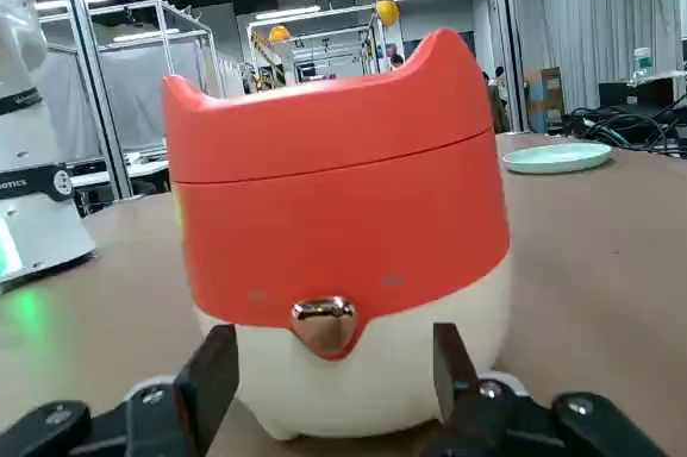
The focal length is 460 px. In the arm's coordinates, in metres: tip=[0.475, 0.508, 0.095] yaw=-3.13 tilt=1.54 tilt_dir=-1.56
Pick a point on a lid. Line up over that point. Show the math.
Lid: at (329, 124)
Where the gripper would land: below the image
Error right in the image ≈ 0.006 m
Error up in the image ≈ 0.030 m
Image right, in the arm's axes = (cos(yaw), sin(yaw)) = (cos(-3.13), sin(-3.13)) = (-1.000, -0.012)
Image up, in the arm's axes = (-sin(yaw), cos(yaw)) = (0.012, -1.000)
Move = error right · image right + error up · image up = 0.006 · (-1.000, -0.012) + 0.030 · (0.012, -1.000) = (-0.006, -0.030) m
Target = tip + move = (0.475, 0.508) + (-0.006, -0.030) = (0.469, 0.478) m
Distance to move = √((-0.006)² + (-0.030)²) = 0.031 m
Already lined up (within 0.02 m)? 0.031 ≥ 0.02, so no
